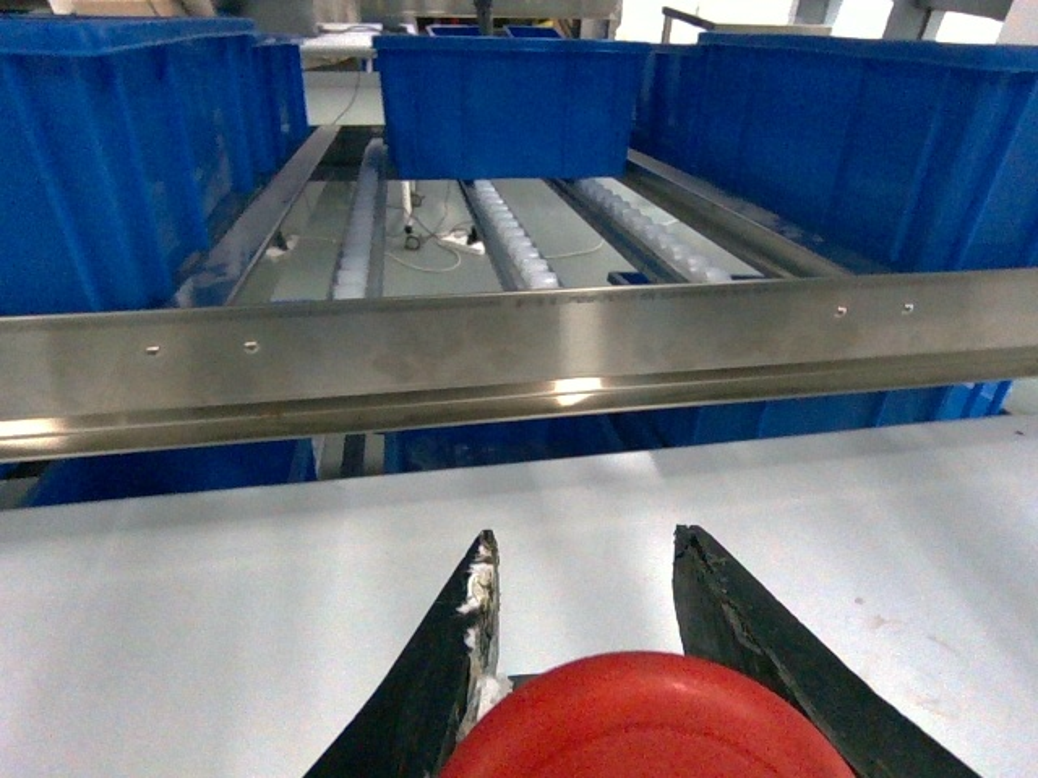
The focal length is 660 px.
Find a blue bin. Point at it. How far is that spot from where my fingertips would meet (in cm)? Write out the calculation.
Where the fingertips would meet: at (588, 549), depth ≈ 10.0 cm
Blue bin: at (477, 106), depth ≈ 82.1 cm
Ahead = object depth − fingertip depth = 82.1 − 10.0 = 72.1 cm
Right of the fingertips ≈ -7.7 cm
Down from the fingertips ≈ -39.6 cm
Distance = √(ahead² + right² + down²) = √(72.1² + (-7.7)² + (-39.6)²) = 82.6 cm
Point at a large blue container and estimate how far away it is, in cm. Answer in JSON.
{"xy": [124, 145], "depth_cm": 37.0}
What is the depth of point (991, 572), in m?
0.490
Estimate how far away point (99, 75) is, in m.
0.342
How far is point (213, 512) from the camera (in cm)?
49.0
